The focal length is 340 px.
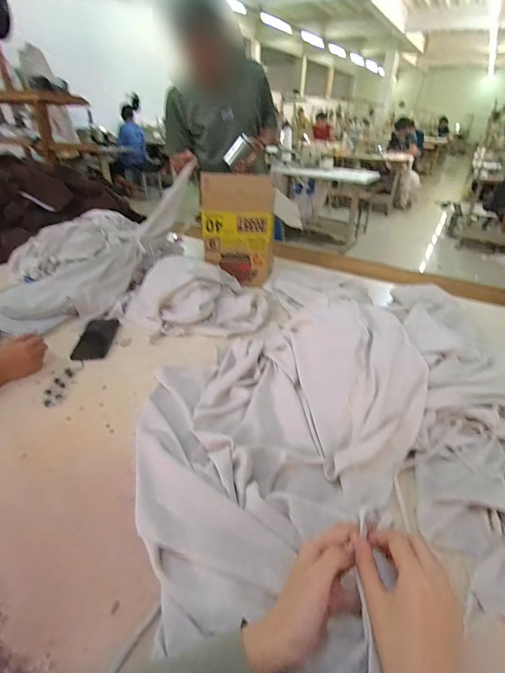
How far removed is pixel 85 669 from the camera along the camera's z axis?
35.1 cm

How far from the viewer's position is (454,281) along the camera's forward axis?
136.4 cm

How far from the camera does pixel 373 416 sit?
0.55 m

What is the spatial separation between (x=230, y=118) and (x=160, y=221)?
640 millimetres

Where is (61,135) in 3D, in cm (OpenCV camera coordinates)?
(-126.3, -133.6, 223.4)

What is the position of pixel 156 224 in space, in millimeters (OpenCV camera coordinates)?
(-313, -367, 1102)

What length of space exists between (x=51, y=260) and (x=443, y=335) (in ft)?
3.48

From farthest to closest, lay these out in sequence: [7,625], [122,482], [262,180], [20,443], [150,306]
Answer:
[262,180] > [150,306] > [20,443] > [122,482] > [7,625]

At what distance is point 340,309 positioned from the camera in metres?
0.70

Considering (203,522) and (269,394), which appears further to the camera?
(269,394)

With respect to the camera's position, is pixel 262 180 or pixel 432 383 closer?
pixel 432 383

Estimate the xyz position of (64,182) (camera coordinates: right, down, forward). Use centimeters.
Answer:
(-81.5, -67.0, 146.7)

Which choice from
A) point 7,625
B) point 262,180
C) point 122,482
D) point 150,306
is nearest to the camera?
point 7,625

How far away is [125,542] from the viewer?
455 millimetres

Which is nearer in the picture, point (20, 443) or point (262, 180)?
point (20, 443)

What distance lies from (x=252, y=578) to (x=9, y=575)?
0.995 feet

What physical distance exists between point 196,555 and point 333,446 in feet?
0.82

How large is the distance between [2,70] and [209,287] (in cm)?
223.2

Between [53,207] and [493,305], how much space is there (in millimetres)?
1614

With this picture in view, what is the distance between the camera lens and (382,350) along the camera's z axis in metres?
0.58

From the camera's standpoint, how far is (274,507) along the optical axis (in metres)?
0.46

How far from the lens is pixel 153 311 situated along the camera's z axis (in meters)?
0.87

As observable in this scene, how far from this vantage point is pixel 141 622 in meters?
0.38
